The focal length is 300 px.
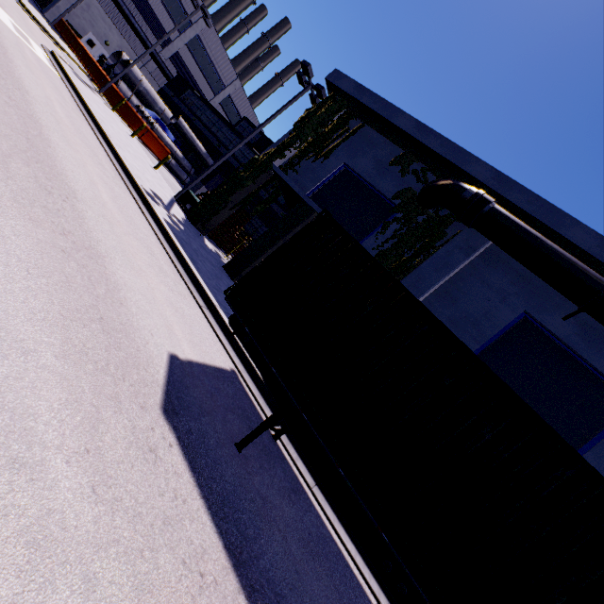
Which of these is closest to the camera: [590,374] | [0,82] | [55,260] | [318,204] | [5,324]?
[5,324]

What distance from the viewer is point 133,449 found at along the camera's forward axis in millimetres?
3035

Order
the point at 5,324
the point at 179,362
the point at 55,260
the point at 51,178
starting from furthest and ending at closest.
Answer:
the point at 51,178 > the point at 179,362 > the point at 55,260 > the point at 5,324

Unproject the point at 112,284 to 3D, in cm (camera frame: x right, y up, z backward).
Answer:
(-311, 29, -496)

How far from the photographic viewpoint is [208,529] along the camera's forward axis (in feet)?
10.3

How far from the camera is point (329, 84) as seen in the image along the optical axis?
603 inches

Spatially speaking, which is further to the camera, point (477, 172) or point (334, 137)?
point (334, 137)

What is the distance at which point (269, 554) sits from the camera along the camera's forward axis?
366cm

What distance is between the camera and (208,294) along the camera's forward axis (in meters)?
8.50

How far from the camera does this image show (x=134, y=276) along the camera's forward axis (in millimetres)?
5910

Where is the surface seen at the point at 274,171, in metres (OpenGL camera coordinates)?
(-1.42, 6.64, -15.35)

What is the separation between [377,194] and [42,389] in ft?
44.9

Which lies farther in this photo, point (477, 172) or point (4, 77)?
point (477, 172)

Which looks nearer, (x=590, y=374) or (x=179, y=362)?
(x=179, y=362)

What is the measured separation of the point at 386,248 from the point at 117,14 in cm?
4202

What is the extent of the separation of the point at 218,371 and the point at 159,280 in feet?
8.33

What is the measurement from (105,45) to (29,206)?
143ft

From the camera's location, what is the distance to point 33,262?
12.1 ft

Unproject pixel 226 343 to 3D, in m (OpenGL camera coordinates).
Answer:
(-1.91, -1.03, -7.57)

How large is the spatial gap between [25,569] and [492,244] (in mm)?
13756

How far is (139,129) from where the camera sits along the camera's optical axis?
1969 centimetres

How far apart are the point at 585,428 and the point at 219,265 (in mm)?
14303

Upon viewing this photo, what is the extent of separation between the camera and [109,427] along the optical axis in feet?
9.78
